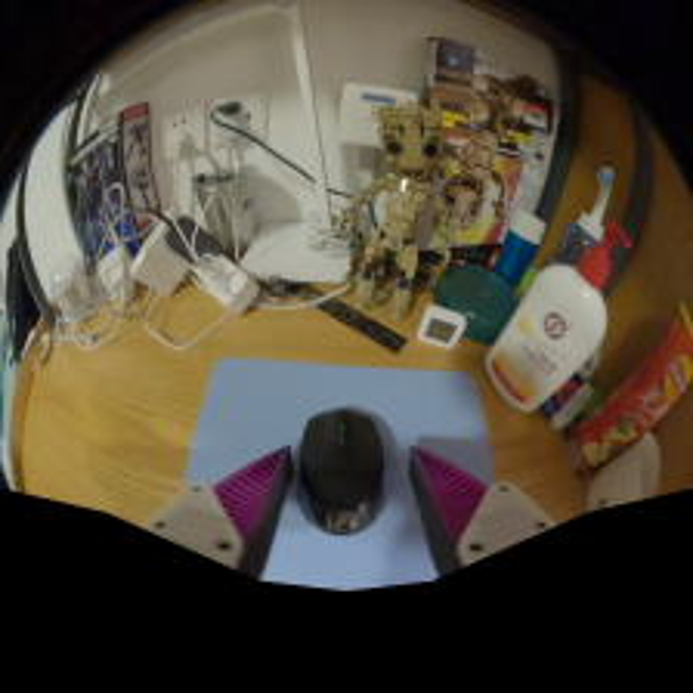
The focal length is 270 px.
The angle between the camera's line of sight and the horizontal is 52 deg.
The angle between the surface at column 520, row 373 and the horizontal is 88 deg.
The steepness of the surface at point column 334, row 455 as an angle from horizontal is 16 deg.
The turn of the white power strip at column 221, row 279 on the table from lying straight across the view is 38 deg.
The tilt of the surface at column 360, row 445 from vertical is 67 deg.
